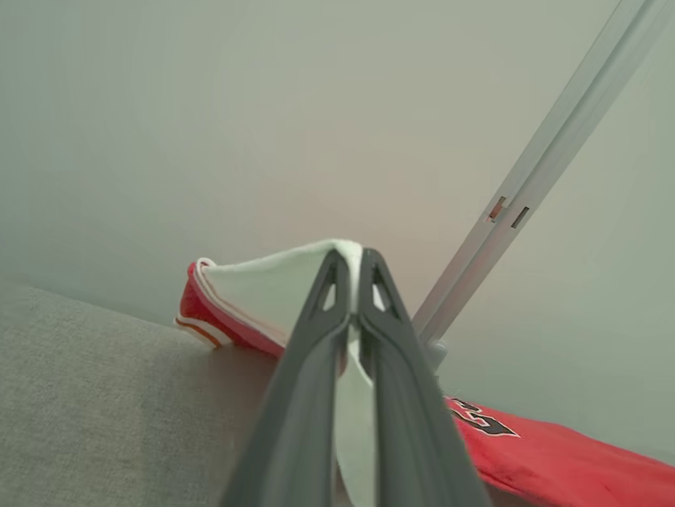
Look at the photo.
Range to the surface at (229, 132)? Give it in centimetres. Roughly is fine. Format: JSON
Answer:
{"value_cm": 46}
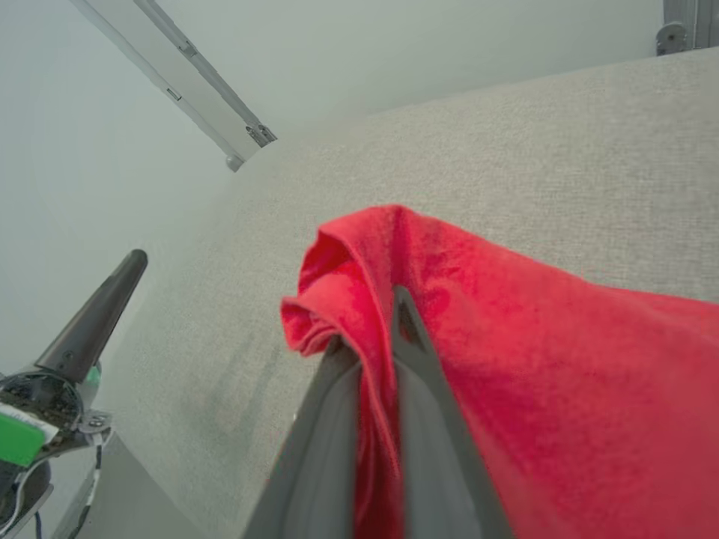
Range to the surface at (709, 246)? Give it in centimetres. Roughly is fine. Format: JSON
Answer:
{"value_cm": 19}
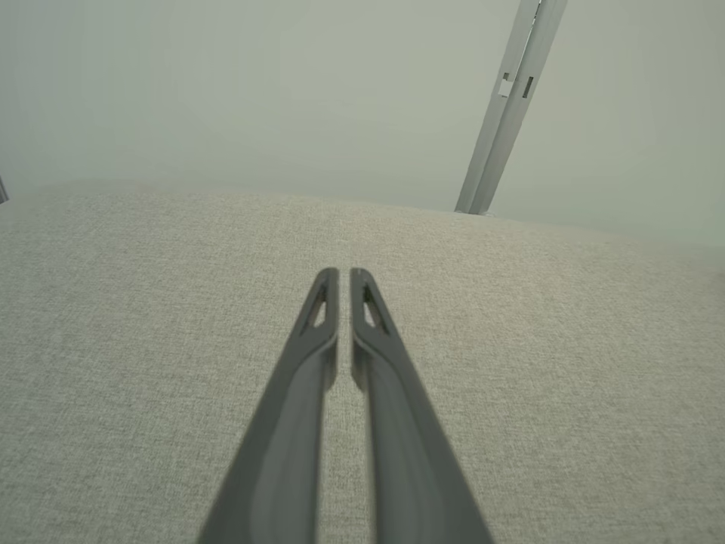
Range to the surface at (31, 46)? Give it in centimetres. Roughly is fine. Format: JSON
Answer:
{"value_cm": 56}
